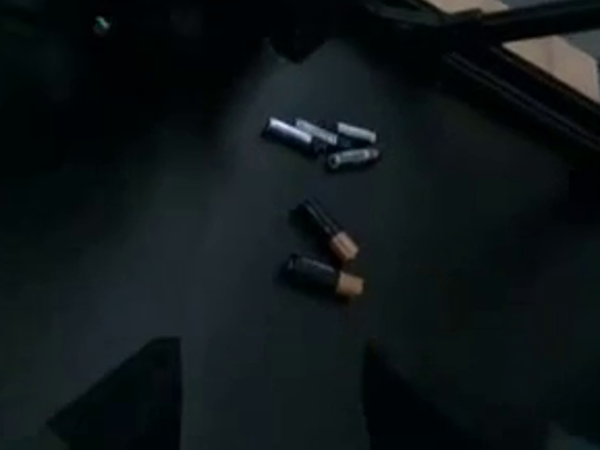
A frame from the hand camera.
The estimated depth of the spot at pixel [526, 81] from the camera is 64.4 cm.
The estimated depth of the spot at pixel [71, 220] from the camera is 36.1 cm.
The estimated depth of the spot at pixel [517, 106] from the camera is 62.5 cm.
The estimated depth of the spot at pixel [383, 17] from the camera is 58.0 cm.
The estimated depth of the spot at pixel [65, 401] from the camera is 30.8 cm.
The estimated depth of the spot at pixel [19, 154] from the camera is 36.6 cm.
